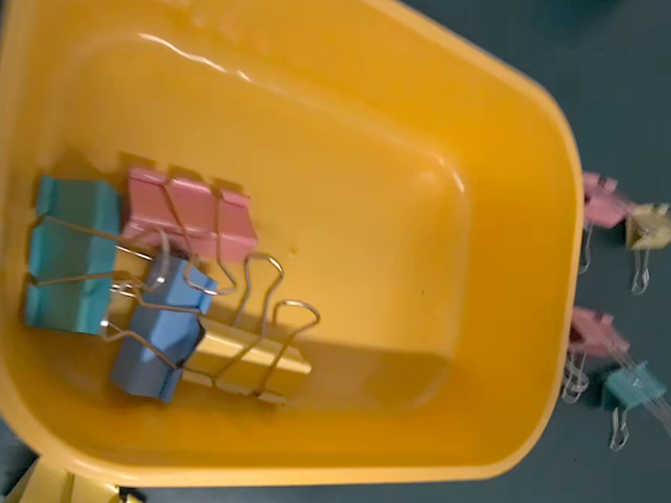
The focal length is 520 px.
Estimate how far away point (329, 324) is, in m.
0.25
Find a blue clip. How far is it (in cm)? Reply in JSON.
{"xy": [144, 376], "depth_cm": 19.4}
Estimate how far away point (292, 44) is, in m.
0.21
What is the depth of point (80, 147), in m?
0.19
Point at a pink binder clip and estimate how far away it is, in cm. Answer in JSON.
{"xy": [200, 216], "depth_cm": 20.2}
